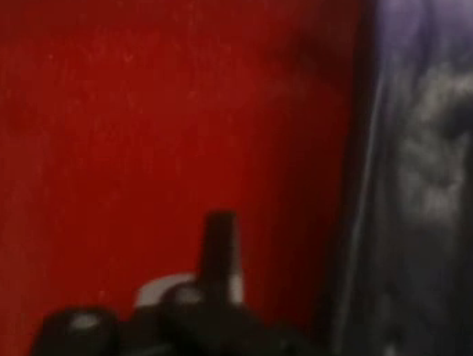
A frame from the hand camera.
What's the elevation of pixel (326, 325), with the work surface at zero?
~0.042 meters.
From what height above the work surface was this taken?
~0.218 meters.
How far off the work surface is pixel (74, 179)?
~0.000 meters.
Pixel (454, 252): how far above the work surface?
~0.050 meters.
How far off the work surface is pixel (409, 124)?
~0.052 meters.
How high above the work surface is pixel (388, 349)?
~0.048 meters.
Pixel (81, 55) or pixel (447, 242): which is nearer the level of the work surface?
Pixel (81, 55).
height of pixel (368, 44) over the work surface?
~0.048 meters.
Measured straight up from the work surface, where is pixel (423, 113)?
~0.053 meters.
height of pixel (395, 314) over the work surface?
~0.048 meters.
